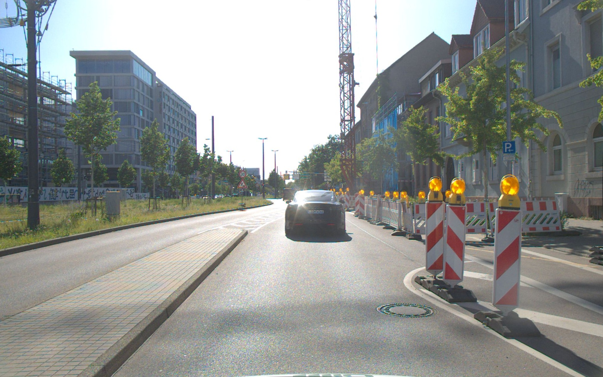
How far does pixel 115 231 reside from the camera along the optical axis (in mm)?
17738

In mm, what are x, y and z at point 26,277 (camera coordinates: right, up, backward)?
(-4809, -1510, -8706)

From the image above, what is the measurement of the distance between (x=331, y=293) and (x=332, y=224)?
822 centimetres

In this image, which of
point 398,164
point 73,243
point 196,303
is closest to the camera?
point 196,303

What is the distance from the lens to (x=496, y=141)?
18.2 m

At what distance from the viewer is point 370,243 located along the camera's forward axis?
13702 millimetres

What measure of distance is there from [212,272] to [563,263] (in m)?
6.88

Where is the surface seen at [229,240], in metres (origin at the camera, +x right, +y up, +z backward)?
(-2.05, -1.40, -13.48)

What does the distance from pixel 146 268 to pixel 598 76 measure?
32.0 ft

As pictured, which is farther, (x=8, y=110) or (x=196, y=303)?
(x=8, y=110)

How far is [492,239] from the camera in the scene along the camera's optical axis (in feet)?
47.8

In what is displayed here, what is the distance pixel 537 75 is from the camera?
23852 mm

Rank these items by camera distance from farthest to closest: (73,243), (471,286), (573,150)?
(573,150) → (73,243) → (471,286)

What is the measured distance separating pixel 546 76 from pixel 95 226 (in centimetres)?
1988

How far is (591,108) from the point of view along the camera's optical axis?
19.2m

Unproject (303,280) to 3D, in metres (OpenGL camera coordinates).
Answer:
(-0.05, -1.49, -8.38)

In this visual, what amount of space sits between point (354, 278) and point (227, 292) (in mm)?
2292

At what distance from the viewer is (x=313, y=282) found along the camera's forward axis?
812cm

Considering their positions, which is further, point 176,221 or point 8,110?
point 8,110

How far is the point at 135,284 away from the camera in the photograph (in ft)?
24.3

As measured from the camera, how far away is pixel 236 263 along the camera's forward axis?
33.5ft

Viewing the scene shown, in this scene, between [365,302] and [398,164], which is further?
[398,164]

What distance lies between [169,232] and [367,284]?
1070 cm
